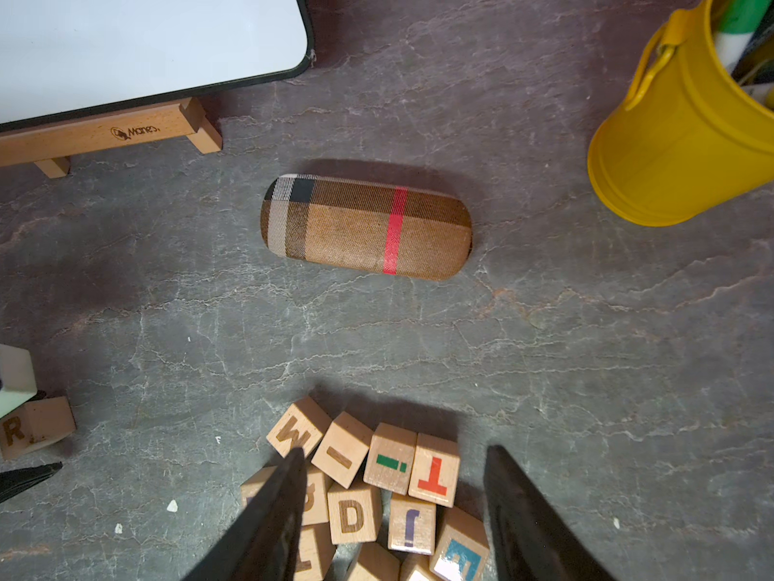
Does dragging the yellow pen cup @ [687, 141] leftward take it away from the middle of the image?
Answer:
no
Suppose the yellow pen cup @ [687, 141] and the blue-E cube @ [462, 558] swapped spots. In the image, which side of the blue-E cube @ [462, 558] would the yellow pen cup @ [687, 141] then be on: left or right?
Answer:
left
